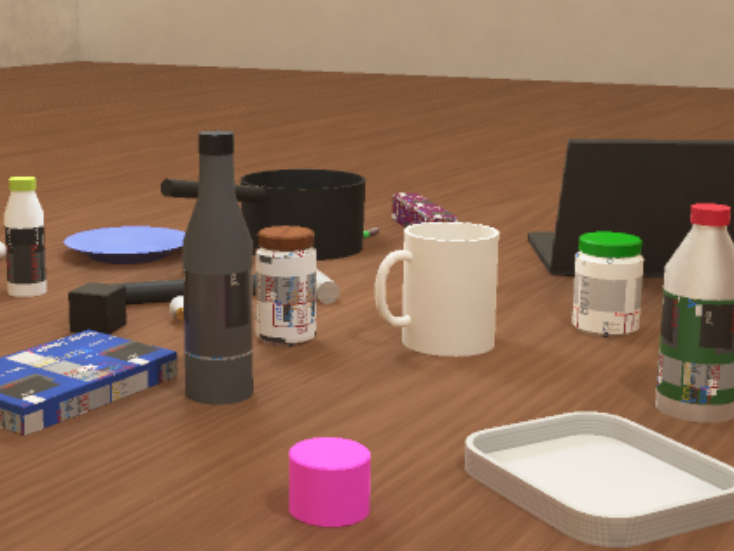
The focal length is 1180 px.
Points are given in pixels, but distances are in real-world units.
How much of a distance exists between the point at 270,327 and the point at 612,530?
1.563 feet

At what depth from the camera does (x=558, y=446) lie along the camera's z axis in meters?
0.938

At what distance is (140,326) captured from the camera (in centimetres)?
123.6

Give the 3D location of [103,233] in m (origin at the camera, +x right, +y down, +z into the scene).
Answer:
(-0.363, -0.058, 1.605)

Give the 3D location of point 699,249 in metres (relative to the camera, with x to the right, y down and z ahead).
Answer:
(0.266, -0.022, 0.988)

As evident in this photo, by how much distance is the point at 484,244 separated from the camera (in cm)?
114.6

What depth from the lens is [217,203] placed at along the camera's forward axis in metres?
0.984

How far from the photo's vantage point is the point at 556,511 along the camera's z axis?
0.803m

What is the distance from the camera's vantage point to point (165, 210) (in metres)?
1.861

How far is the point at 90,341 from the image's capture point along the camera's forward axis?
3.594 feet

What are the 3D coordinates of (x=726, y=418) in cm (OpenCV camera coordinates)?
(29.2, 11.7, 101.2)

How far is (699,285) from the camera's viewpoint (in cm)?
98.2

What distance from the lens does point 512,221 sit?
5.954ft
